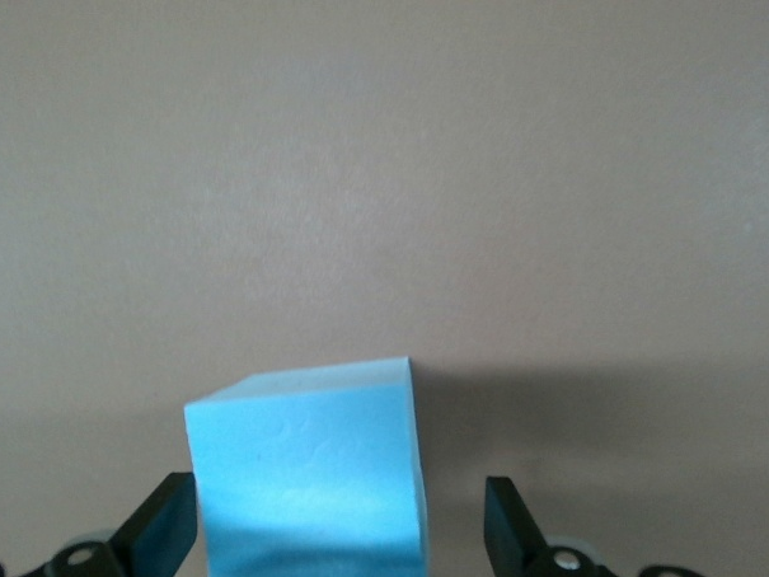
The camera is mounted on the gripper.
Q: Sideways move to line up with the blue block, please.
A: 0.3 inches to the left
Q: The blue block - up or down from the gripper's centerline in the wrist image?
A: up
Q: camera to the blue block distance pls
A: 5.1 inches
